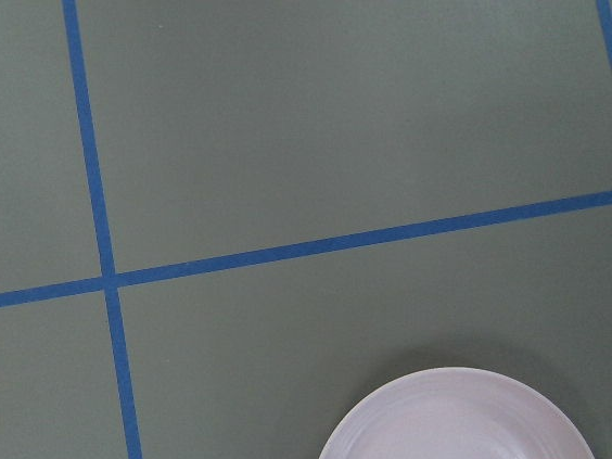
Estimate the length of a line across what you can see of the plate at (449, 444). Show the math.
Real span ≈ 17.6 cm
Edge pixels: (326, 444), (586, 444)
Apparent span = 586 − 326 = 260 px
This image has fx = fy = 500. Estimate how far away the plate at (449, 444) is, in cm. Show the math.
Distance from the camera = focal length × real span / apparent span = 500 × 17.6 / 260 = 33.8 cm
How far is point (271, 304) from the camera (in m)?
0.374
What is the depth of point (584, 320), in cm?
36.9
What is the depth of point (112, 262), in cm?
37.8
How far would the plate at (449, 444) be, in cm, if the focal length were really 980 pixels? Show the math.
Distance from the camera = focal length × real span / apparent span = 980 × 17.6 / 260 = 66.3 cm
